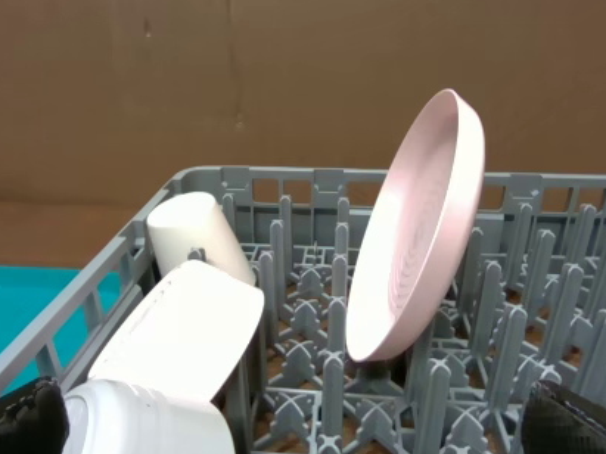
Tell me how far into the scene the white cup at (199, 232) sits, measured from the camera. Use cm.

36.7 centimeters

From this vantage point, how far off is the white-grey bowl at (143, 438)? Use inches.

6.1 inches

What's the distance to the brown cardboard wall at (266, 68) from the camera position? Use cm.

56.4 centimeters

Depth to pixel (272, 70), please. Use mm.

564 millimeters

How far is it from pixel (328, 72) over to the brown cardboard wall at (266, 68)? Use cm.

7.3 centimeters

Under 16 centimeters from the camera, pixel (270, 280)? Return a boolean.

false

